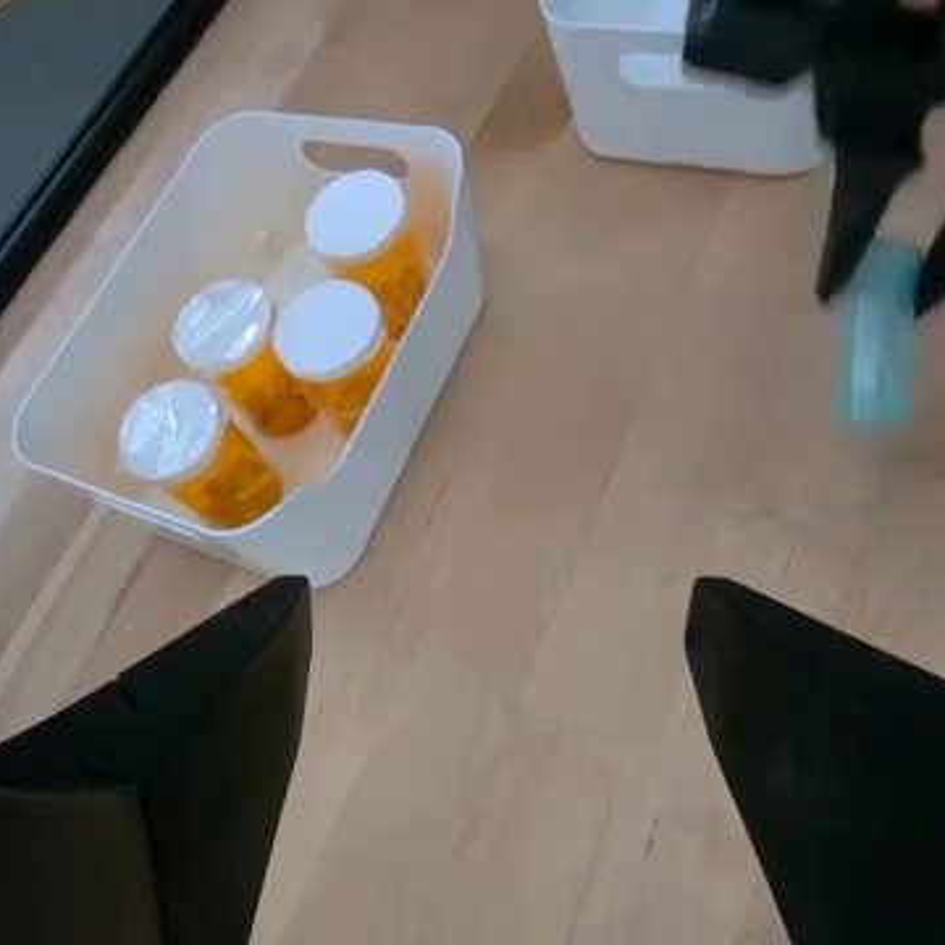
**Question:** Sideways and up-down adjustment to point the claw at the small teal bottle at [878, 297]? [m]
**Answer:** 0.150 to the right, 0.015 up

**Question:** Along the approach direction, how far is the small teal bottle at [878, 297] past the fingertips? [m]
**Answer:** 0.202

